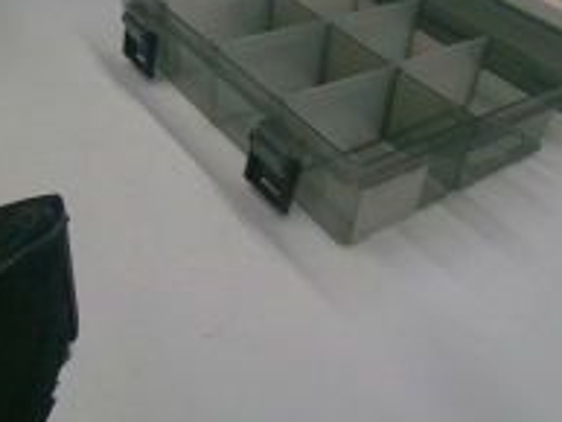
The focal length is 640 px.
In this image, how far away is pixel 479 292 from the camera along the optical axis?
0.233m

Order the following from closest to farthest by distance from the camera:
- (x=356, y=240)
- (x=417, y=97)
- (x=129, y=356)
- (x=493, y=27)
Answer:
(x=129, y=356), (x=356, y=240), (x=417, y=97), (x=493, y=27)

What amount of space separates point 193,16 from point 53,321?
10.05 inches

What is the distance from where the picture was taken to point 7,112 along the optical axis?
0.966 ft

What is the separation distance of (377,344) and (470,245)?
2.63 inches

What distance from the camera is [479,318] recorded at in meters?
0.224

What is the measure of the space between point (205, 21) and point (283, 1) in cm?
4.2

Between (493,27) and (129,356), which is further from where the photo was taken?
(493,27)

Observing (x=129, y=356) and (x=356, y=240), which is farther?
(x=356, y=240)

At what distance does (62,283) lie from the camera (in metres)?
0.083

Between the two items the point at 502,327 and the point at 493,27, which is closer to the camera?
the point at 502,327

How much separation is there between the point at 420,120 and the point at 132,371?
0.510 feet

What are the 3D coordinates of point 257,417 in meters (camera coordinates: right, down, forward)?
(-0.006, 0.060, 0.190)

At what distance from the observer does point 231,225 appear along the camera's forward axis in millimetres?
249

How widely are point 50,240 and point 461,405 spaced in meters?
0.155

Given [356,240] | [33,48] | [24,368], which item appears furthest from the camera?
[33,48]

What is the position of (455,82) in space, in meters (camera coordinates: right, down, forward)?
(0.086, -0.063, 0.303)

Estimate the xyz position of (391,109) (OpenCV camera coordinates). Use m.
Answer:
(0.051, -0.046, 0.283)

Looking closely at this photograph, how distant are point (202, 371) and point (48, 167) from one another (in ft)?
0.392

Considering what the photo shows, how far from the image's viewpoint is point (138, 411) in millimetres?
189

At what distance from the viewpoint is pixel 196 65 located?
286mm

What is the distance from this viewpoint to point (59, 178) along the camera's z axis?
0.262 metres

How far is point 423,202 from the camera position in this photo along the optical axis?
10.26 inches
